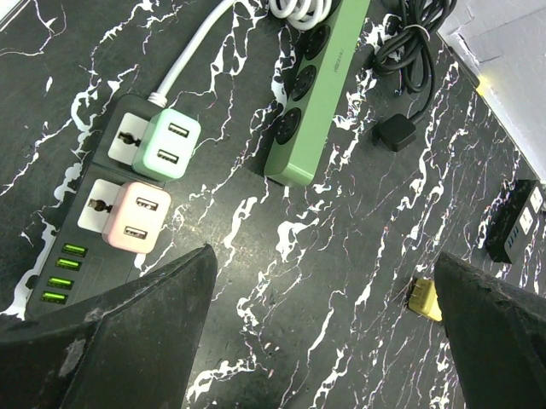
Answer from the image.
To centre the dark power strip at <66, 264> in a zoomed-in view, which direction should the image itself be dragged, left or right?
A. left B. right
B.

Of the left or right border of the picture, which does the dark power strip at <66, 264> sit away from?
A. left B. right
B.

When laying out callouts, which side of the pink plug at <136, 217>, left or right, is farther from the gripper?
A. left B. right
A.

